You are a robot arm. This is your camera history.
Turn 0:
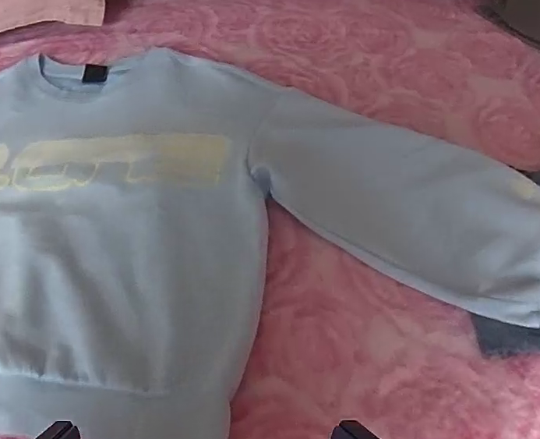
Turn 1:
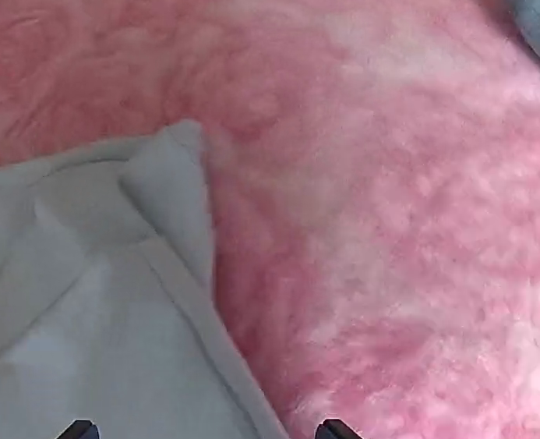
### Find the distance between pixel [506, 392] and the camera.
Roughly 19.6 centimetres.

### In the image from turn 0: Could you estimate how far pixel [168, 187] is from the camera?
Maybe 62.4 centimetres.

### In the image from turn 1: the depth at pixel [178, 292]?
Somewhere near 25.1 centimetres.

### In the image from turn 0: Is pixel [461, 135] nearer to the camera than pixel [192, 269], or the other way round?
Pretty sure it's pixel [192, 269].

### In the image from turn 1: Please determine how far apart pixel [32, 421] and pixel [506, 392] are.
Approximately 20.4 centimetres.

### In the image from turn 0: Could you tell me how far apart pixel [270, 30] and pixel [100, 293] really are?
50.1 centimetres

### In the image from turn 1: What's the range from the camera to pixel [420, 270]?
23.5 centimetres or so.

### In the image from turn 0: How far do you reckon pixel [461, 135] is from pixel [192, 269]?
38.3 centimetres

